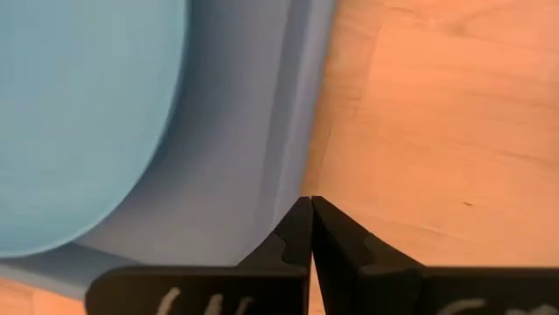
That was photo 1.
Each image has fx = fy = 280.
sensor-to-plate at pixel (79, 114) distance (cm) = 16.3
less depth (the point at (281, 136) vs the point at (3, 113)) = point at (281, 136)
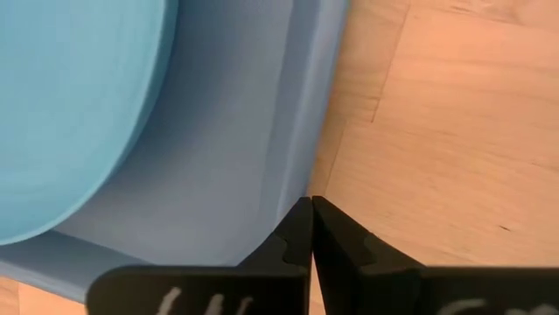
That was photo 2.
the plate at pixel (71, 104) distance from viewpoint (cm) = 13.5
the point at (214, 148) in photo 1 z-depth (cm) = 15.4
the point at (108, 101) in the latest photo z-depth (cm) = 13.0
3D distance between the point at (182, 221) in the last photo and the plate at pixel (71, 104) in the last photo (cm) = 7.8
